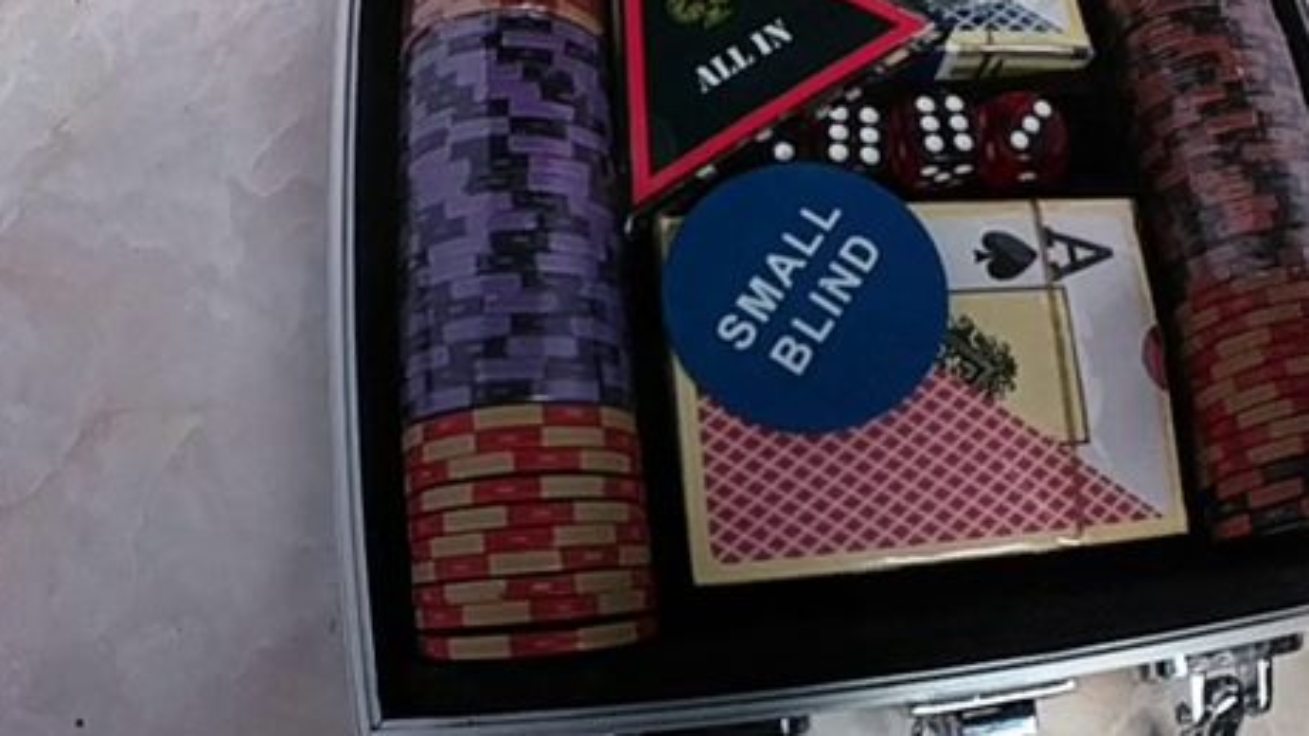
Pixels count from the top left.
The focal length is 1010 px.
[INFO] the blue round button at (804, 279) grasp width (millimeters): 48
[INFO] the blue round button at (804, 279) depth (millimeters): 166
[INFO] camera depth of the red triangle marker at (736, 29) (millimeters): 162
